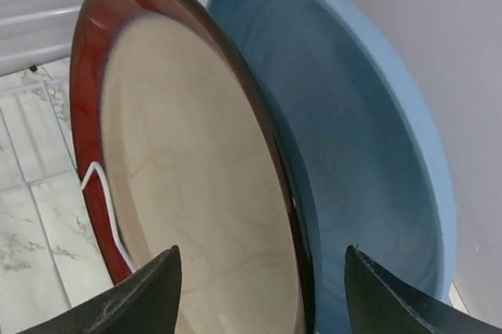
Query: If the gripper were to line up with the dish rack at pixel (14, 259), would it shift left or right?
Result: left
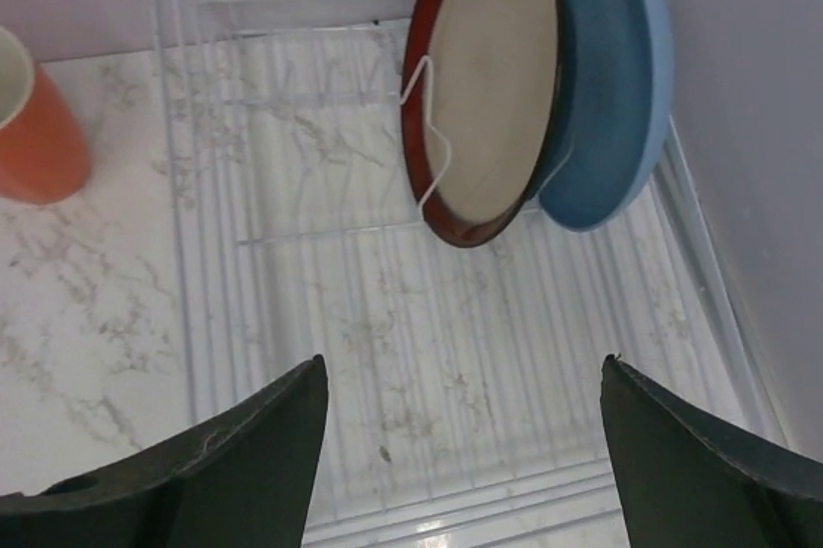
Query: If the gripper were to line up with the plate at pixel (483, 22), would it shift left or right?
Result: right
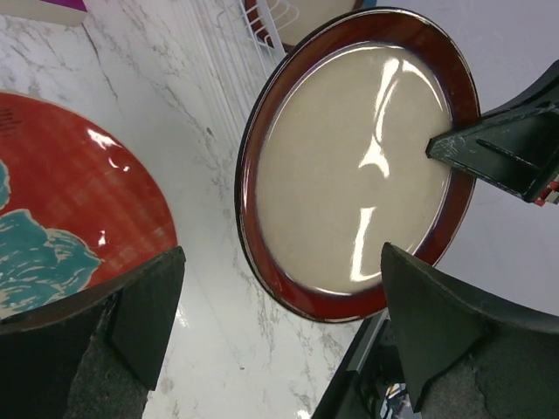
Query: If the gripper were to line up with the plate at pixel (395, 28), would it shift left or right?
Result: right
